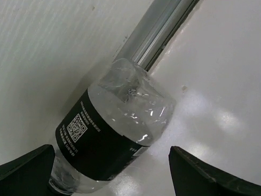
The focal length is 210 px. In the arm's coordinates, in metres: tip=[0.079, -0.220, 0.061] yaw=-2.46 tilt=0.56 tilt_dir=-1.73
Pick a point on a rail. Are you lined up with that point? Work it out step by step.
Rail: at (165, 24)
Spot straight below the gripper: (110, 150)
Gap right in the image ≈ 0.072 m
Gap up in the image ≈ 0.076 m
Image right, in the arm's axes = (cos(yaw), sin(yaw)) = (cos(-2.46), sin(-2.46)) = (-0.777, -0.630)
Image up, in the arm's axes = (-sin(yaw), cos(yaw)) = (0.630, -0.777)
Move = gap right × image right + gap up × image up = 0.072 × (-0.777, -0.630) + 0.076 × (0.630, -0.777) = (-0.008, -0.104) m
New position = tip + move = (0.079, -0.220) + (-0.008, -0.104) = (0.071, -0.324) m
Length of the move = √((-0.008)² + (-0.104)²) = 0.104 m
Lined up (within 0.02 m)? 0.104 ≥ 0.02, so no
